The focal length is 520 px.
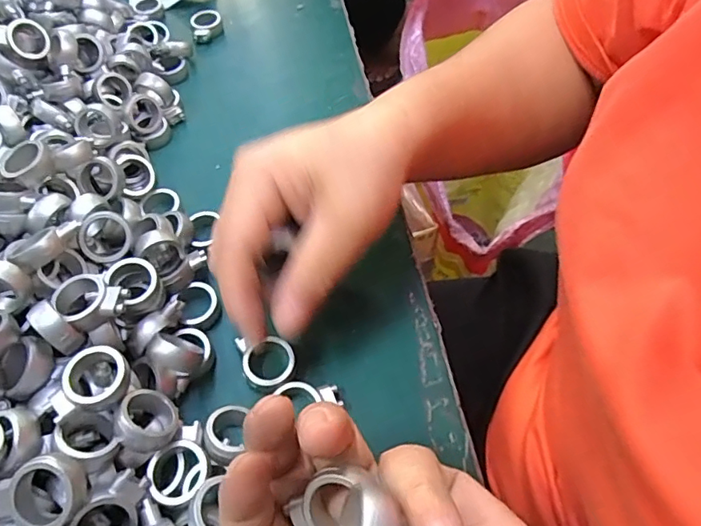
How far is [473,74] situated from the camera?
0.915 ft

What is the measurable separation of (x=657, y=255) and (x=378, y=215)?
0.105 m

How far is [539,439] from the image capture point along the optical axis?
0.307 meters

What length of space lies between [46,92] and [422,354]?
0.921 feet

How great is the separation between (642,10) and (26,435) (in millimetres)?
320

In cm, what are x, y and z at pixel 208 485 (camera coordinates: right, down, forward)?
(-5.7, 8.7, 20.3)

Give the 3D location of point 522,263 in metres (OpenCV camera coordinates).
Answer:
(0.129, -0.001, 0.412)

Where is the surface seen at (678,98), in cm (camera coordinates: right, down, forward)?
(11.7, -6.0, 19.7)

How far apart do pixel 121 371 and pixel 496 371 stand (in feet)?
0.803

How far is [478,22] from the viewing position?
66.2 centimetres

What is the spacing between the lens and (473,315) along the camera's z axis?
38.4 centimetres

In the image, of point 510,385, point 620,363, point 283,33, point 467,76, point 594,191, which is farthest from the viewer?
point 283,33

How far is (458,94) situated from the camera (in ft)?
0.876

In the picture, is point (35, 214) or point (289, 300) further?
point (35, 214)

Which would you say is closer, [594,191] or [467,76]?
[594,191]

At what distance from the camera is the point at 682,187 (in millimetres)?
197

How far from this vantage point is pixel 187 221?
0.946ft

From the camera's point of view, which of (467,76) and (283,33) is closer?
(467,76)

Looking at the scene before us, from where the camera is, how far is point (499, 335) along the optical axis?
1.213 feet

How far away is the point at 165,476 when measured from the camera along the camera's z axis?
0.221 m

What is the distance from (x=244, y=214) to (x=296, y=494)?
10.9 cm

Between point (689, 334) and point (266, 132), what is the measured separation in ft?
0.879

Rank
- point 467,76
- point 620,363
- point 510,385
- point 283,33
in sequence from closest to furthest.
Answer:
point 620,363 < point 467,76 < point 510,385 < point 283,33
